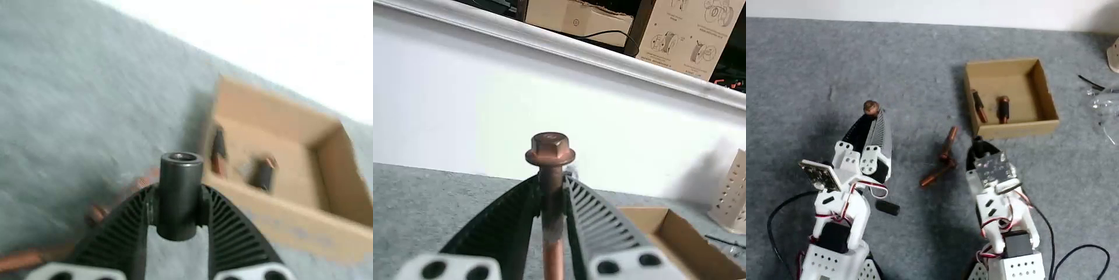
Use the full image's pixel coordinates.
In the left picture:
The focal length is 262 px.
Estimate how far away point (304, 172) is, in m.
0.303
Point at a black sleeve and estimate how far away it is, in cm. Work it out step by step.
Position in the image: (180, 192)
Edge pixels: (172, 240), (183, 152)
Size in pixels = sqrt((183 - 172)**2 + (240 - 152)**2) = 89 px
Physical size ~ 4.0 cm
Distance = focal length * physical size / size in pixels = 262 * 4.0 / 89 = 11.8 cm
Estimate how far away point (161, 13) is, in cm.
42.3
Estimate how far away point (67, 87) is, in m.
0.277
